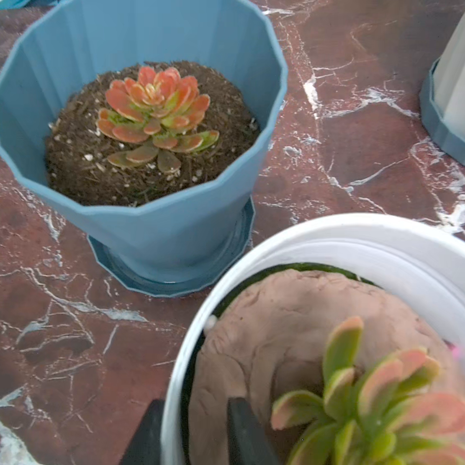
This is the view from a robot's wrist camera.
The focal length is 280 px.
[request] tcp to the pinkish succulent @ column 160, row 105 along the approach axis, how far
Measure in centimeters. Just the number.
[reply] 9.9
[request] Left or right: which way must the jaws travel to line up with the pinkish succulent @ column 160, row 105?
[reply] left
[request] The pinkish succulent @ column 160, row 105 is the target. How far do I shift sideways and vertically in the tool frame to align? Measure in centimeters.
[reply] 1.9 left, then 8.5 up
